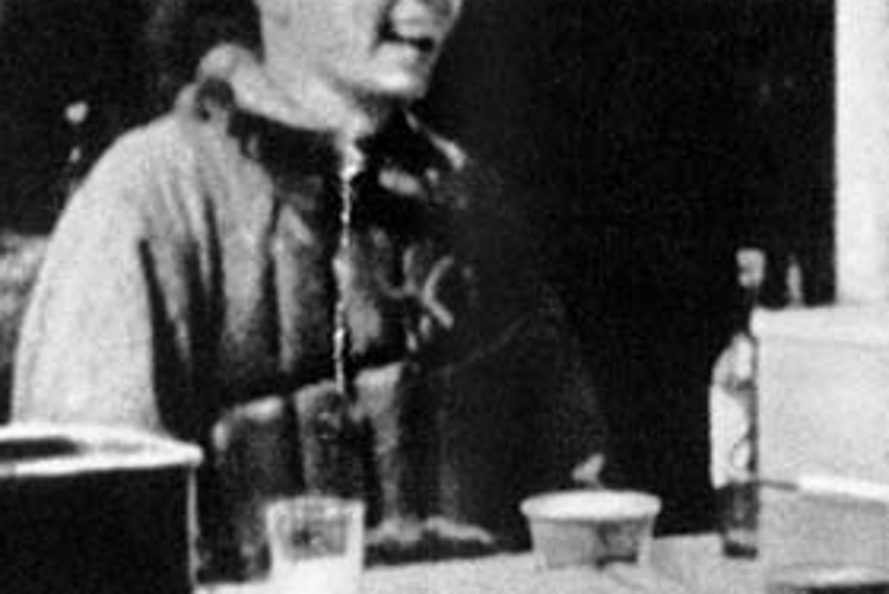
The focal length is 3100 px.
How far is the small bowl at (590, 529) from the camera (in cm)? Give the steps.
Endpoints: (522, 512), (659, 512)
Real span ~ 15.0 cm
Apparent span = 659 - 522 = 137 px
Distance from the camera = focal length * real span / apparent span = 3100 * 15.0 / 137 = 339.4 cm
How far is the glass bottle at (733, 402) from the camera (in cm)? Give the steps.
Endpoints: (741, 251), (731, 556)
Real span ~ 37.2 cm
Apparent span = sqrt((741 - 731)**2 + (556 - 251)**2) = 305 px
Distance from the camera = focal length * real span / apparent span = 3100 * 37.2 / 305 = 378.1 cm
